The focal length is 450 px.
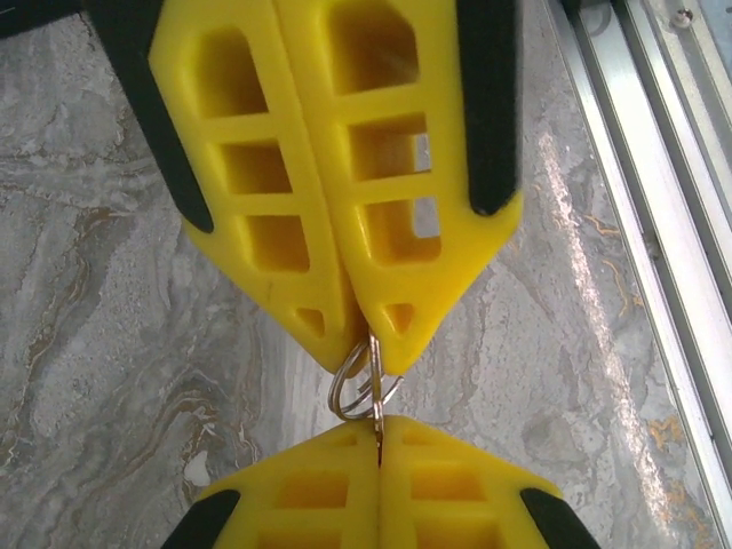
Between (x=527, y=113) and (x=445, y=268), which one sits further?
(x=527, y=113)

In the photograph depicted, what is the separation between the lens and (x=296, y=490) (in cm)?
7.2

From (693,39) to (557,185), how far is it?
13.0 cm

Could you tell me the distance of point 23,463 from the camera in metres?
0.308

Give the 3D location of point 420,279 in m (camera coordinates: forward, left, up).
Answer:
(0.064, -0.007, -0.001)

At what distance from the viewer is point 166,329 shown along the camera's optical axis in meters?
0.309

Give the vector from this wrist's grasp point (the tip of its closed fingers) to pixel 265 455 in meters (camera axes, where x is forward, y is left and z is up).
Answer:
(0.189, 0.068, -0.079)

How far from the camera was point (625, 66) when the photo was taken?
29.1 cm

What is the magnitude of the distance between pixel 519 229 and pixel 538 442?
12.8 cm

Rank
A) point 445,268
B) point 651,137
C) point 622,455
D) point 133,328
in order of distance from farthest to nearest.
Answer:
point 133,328
point 651,137
point 622,455
point 445,268

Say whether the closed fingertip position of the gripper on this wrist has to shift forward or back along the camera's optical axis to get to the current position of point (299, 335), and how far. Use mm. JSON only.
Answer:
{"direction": "back", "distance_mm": 18}

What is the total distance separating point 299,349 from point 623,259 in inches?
8.23

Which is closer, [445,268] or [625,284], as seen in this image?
[445,268]

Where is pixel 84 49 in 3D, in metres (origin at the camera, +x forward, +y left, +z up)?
(0.365, 0.237, 0.186)

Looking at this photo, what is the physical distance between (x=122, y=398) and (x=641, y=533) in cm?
32.9

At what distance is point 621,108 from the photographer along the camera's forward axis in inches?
11.27

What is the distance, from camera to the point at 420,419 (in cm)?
27.1

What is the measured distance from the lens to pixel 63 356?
12.51 inches

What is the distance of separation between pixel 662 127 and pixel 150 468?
1.302 feet

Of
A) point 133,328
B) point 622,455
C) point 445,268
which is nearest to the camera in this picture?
point 445,268

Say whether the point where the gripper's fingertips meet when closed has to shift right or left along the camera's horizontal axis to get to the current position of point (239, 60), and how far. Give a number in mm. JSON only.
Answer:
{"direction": "left", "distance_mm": 19}

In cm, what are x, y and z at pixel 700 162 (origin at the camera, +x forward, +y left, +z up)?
(27.2, -20.2, 6.9)

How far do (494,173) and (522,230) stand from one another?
24.3 centimetres

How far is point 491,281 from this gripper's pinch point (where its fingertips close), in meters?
0.202

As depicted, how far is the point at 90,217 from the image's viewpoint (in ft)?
1.099

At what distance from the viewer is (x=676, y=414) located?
0.250 m

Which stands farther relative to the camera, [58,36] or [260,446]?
[58,36]
